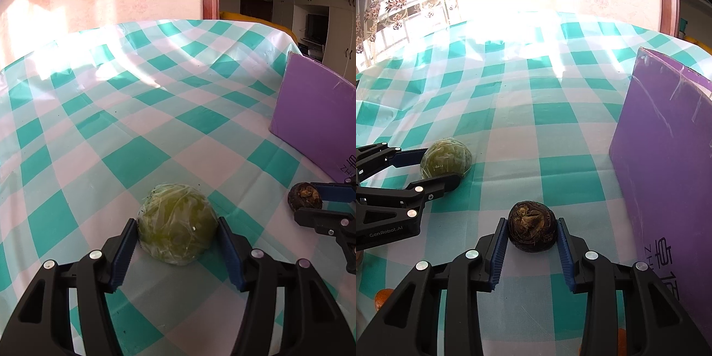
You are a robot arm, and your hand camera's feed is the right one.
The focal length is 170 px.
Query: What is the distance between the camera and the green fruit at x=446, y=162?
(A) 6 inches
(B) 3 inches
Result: A
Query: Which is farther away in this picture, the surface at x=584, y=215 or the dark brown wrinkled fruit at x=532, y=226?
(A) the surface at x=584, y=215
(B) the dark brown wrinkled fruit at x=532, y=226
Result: A
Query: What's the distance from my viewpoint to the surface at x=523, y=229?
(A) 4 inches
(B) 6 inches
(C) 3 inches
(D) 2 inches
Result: A
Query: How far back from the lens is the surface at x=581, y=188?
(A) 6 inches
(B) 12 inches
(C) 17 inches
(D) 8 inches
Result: A
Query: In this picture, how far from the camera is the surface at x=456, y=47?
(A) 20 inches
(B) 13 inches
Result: B
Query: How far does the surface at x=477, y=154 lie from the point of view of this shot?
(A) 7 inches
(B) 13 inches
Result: A
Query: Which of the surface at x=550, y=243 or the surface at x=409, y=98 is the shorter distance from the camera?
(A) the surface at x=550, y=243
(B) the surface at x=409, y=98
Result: A
